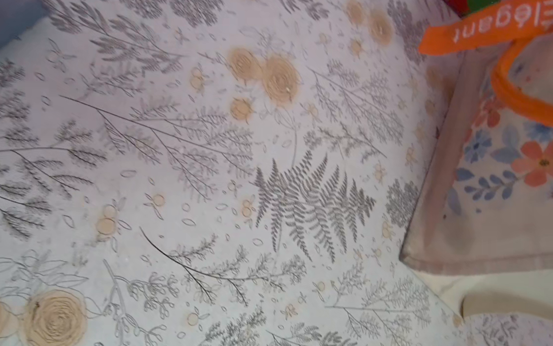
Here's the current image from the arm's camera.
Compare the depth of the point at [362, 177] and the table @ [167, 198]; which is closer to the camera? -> table @ [167, 198]
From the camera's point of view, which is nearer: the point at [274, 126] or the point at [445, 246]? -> point at [274, 126]
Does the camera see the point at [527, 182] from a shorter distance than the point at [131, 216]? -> no
